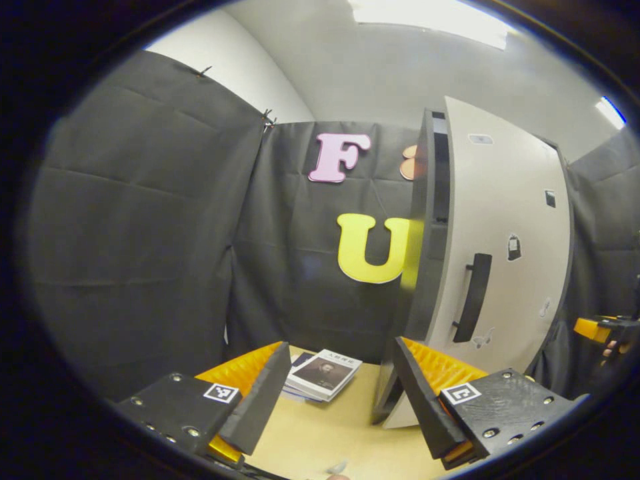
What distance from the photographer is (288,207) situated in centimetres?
102.3

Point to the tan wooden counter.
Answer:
[329,433]

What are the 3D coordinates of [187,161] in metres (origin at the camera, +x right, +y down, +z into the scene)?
(-0.593, -0.390, 0.745)

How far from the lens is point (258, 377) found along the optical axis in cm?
9.5

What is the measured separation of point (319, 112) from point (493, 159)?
2.875 metres

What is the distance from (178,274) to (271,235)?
48.5cm

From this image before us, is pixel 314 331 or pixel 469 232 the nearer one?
pixel 469 232

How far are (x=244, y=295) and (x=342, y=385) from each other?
66.5 centimetres

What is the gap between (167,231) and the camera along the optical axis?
0.704 m

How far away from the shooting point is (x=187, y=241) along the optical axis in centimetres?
79.1

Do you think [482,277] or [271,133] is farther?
[271,133]

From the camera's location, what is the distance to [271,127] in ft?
3.822

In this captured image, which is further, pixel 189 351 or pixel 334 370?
pixel 189 351

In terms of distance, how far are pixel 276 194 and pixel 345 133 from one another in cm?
55.3

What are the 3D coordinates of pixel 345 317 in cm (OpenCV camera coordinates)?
(10.3, 37.9, 86.3)

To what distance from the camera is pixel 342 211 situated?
0.962 m

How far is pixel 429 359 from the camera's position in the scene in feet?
0.334

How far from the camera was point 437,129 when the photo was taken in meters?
0.379
